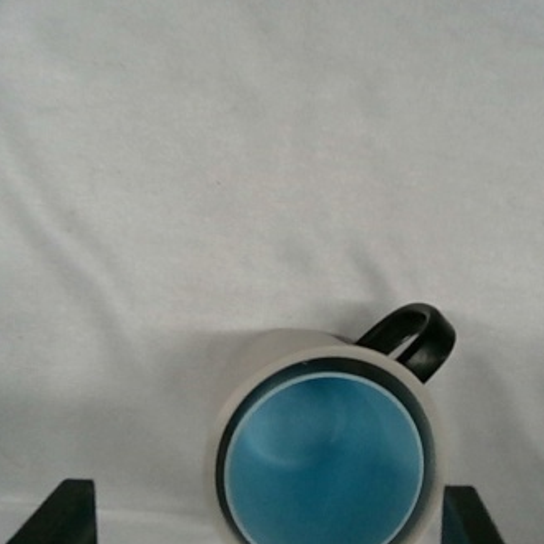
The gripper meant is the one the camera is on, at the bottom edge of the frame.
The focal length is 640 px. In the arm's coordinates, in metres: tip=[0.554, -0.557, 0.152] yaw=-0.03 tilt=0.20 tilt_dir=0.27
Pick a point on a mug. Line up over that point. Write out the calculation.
Mug: at (325, 450)
Where the gripper would land: (246, 445)
Error right in the image ≈ 0.043 m
Error up in the image ≈ -0.024 m
Image right, in the arm's axes = (cos(yaw), sin(yaw)) = (cos(-0.03), sin(-0.03)) = (1.000, -0.030)
Image up, in the arm's axes = (-sin(yaw), cos(yaw)) = (0.030, 1.000)
Move = error right · image right + error up · image up = 0.043 · (1.000, -0.030) + (-0.024) · (0.030, 1.000) = (0.042, -0.025) m
Goal = tip + move = (0.554, -0.557) + (0.042, -0.025) = (0.596, -0.582) m
Length of the move = √(0.042² + (-0.025)²) = 0.049 m
Already lined up (within 0.02 m)? 0.049 ≥ 0.02, so no
